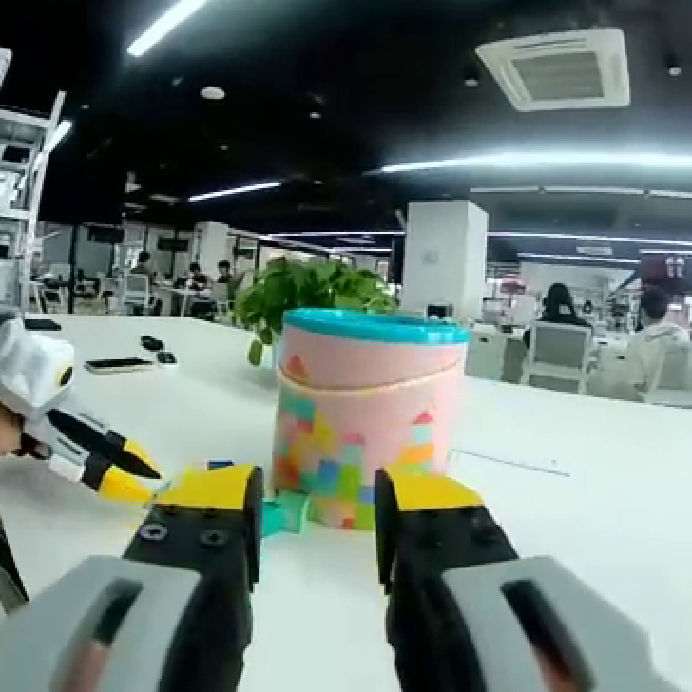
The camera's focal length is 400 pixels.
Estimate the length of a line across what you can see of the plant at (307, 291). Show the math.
Actual size ≈ 32.0 cm
Opposite edges: (232, 311), (374, 274)
Apparent size = √((374 - 232)² + (311 - 274)²) = 147 px
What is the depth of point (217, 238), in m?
5.902
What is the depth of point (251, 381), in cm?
91.0
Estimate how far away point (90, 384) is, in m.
0.686
